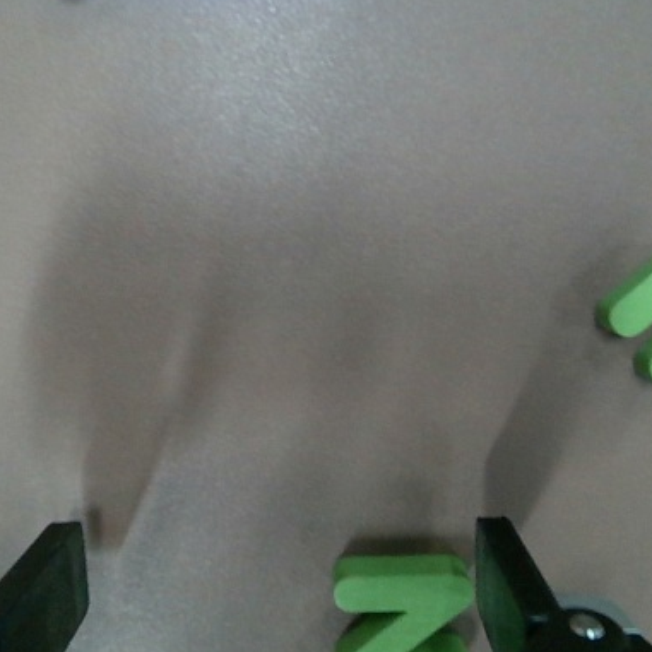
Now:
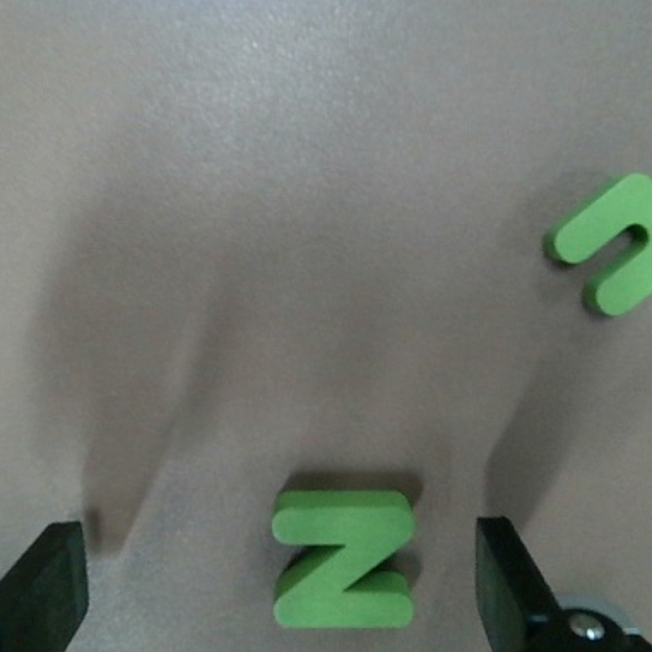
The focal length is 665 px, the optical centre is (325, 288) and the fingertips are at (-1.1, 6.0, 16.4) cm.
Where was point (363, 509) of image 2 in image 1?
[422, 576]
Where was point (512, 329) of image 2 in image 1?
[565, 397]
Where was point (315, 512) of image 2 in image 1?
[376, 580]
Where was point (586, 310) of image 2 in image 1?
[638, 378]
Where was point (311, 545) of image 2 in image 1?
[373, 612]
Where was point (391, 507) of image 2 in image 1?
[449, 574]
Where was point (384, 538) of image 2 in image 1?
[443, 604]
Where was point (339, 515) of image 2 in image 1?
[399, 583]
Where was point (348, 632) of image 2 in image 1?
out of view
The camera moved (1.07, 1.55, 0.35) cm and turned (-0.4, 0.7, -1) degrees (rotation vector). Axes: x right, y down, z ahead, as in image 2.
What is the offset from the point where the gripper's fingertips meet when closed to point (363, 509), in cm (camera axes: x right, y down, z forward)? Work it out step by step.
Same point in image 1: (422, 576)
Lens distortion: small
With the camera's turn undone = (422, 576) rotated by (0.4, -0.7, 1) degrees = (408, 572)
Shift in y = 572 - 509 = 63 px
Pixels from centre = 572 - 288 = 284 px
Depth = (focal length * move down - pixels from centre * move ahead) / shift = (665 * 1.55 - 284 * 0.35) / 63 = (1030.75 - 99.4) / 63 = 931.35 / 63 = 14.8 cm
Right of the camera = (x - centre x) * depth / focal length = (363 - 325) * 14.8 / 665 = 0.8 cm
Down from the camera = (y - centre y) * depth / focal length = (509 - 288) * 14.8 / 665 = 4.9 cm
From the fingertips = (right, down, depth) - fingertips = (0.8, 4.9, 14.8) - (-1.1, 6.0, 16.4) = (1.9, -1.1, -1.6) cm
Between the fingers? maybe
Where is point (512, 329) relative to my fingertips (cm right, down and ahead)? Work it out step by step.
Same point in image 1: (565, 397)
Lens distortion: small
With the camera's turn undone = (565, 397) rotated by (0.4, -0.7, 1) degrees = (554, 396)
Shift in y = 396 - 329 = 67 px
Pixels from centre = 396 - 288 = 108 px
Depth = (focal length * move down - pixels from centre * move ahead) / shift = (665 * 1.55 - 108 * 0.35) / 67 = (1030.75 - 37.8) / 67 = 992.95 / 67 = 14.8 cm
Right of the camera = (x - centre x) * depth / focal length = (512 - 325) * 14.8 / 665 = 4.2 cm
Down from the camera = (y - centre y) * depth / focal length = (329 - 288) * 14.8 / 665 = 0.9 cm
From the fingertips = (right, down, depth) - fingertips = (4.2, 0.9, 14.8) - (-1.1, 6.0, 16.4) = (5.3, -5.1, -1.6) cm
Between the fingers? no
